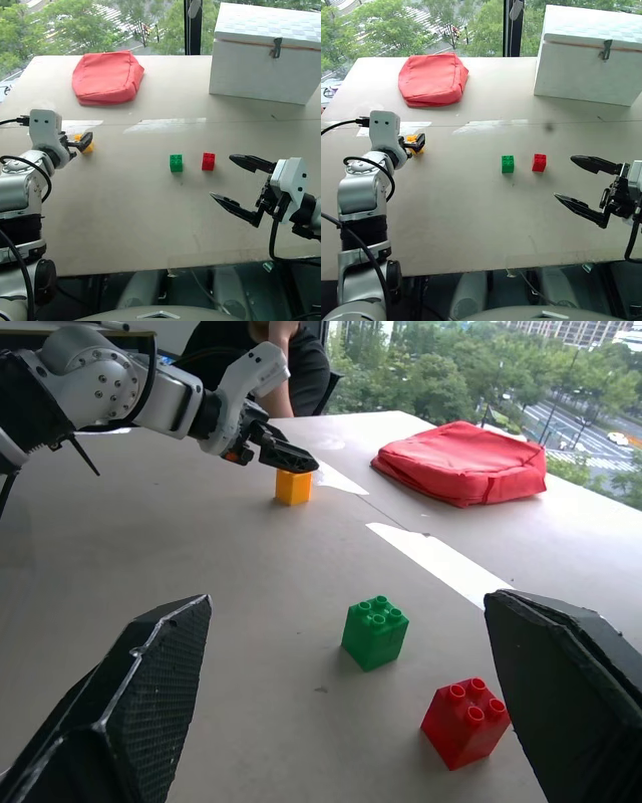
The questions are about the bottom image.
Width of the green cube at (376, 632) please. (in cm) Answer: 4.7 cm
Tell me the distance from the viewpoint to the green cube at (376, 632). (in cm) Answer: 25.6 cm
